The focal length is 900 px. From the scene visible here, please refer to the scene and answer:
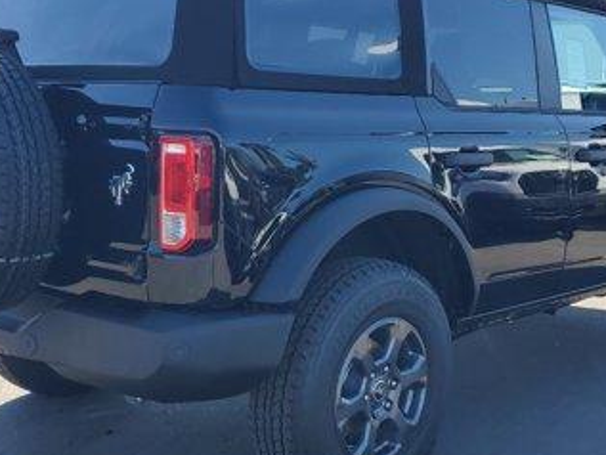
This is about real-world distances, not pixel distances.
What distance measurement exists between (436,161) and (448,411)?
142cm

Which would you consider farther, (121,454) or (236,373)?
(121,454)

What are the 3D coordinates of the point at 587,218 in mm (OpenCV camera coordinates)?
(1320, -41, 4149)

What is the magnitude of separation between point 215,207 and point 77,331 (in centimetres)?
58

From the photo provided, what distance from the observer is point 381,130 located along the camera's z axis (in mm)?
3105

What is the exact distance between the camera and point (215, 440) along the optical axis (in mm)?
3794

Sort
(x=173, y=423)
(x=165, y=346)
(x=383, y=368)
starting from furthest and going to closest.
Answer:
(x=173, y=423) > (x=383, y=368) > (x=165, y=346)

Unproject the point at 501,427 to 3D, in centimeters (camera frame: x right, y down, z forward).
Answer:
(88, 88, 399)

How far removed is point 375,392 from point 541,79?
68.1 inches

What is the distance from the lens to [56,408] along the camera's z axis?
13.5 feet

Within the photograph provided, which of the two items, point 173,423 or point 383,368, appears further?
point 173,423

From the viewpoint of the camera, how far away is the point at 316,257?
9.11 feet

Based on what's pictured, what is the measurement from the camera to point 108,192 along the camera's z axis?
2.71 m

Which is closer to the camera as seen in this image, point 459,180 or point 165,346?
point 165,346

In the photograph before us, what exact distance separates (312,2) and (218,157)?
81cm

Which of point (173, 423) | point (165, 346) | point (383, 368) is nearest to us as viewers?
point (165, 346)

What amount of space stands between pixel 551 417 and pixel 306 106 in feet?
6.83

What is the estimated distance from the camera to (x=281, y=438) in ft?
9.37

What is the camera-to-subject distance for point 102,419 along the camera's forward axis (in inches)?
158

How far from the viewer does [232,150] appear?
8.55ft

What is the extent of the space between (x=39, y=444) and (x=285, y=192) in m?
1.73

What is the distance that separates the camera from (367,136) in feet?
9.99

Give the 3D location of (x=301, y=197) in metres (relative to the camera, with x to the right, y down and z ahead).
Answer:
(-0.01, -0.09, 2.81)
